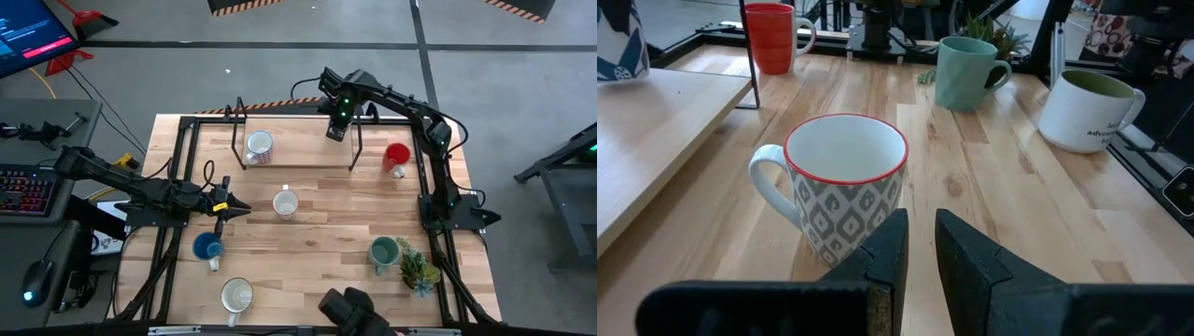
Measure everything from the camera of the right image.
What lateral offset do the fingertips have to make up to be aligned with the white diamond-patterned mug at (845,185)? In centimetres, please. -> Looks like 4.1 centimetres left.
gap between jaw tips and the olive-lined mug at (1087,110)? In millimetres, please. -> 375 millimetres from the fingertips.
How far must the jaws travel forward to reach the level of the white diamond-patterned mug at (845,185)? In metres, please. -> 0.065 metres in the pointing direction.
